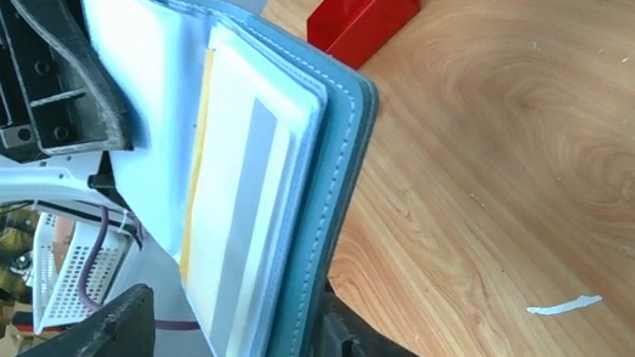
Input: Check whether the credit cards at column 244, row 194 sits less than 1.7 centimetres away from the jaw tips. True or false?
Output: False
